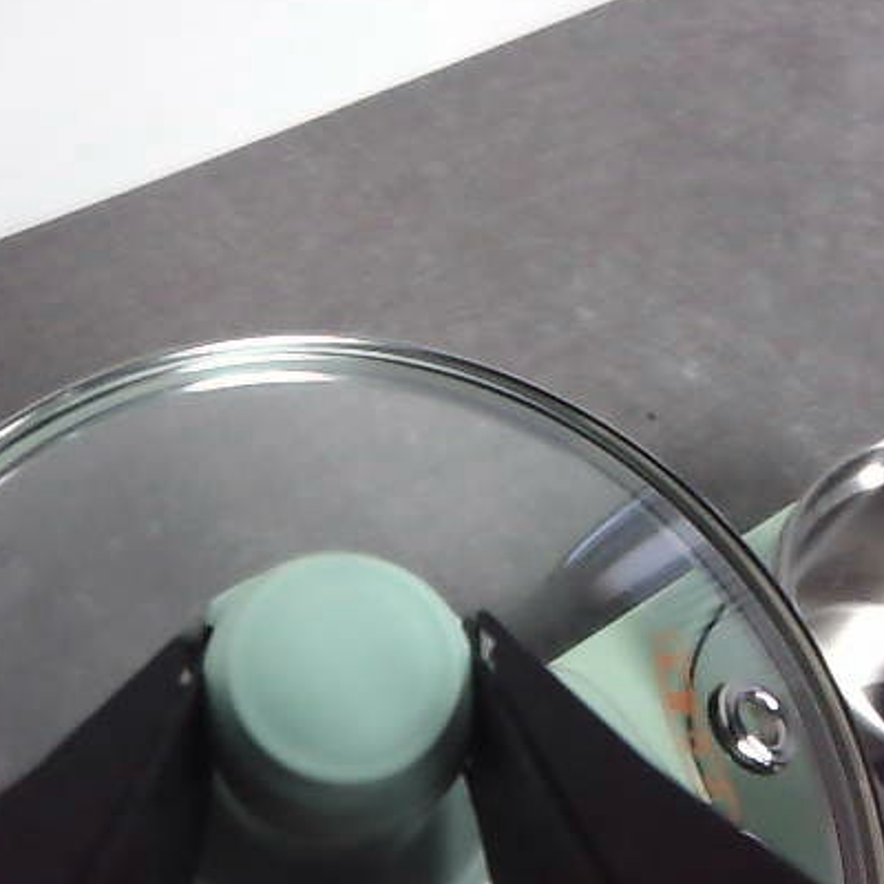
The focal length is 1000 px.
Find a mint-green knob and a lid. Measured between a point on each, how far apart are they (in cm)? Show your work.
Mint-green knob: at (334, 657), depth ~ 10.8 cm
Lid: at (85, 531), depth ~ 16.5 cm
Difference across the image ~ 4.2 cm
Depth difference = 16.5 - 10.8 = 5.7 cm
Straight-line distance = sqrt(difference across the image**2 + depth difference**2) = sqrt(4.2**2 + 5.7**2) = 7.1 cm
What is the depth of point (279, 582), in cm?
11.2
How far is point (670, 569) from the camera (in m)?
0.167
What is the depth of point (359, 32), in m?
0.617
